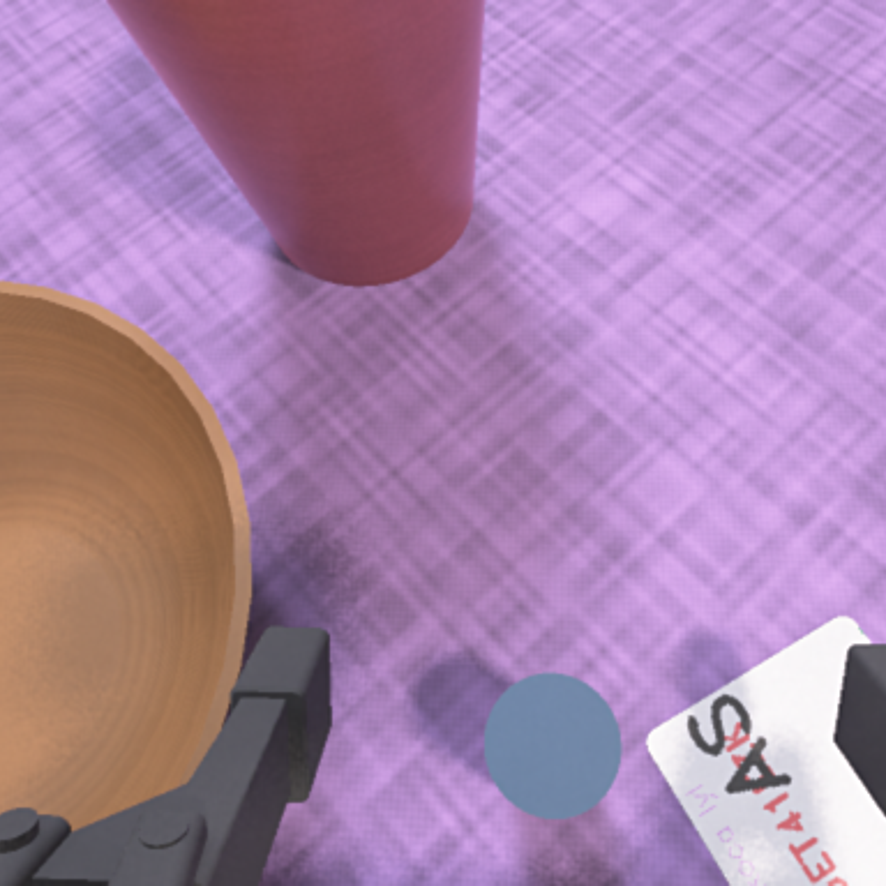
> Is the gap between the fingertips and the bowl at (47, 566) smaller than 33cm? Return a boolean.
true
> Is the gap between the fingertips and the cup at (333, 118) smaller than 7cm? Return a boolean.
false
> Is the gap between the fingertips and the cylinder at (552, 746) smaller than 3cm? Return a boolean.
true
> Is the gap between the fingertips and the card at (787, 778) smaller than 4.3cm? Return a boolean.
false
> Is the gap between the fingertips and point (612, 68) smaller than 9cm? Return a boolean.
false
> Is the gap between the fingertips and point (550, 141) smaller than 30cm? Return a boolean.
true
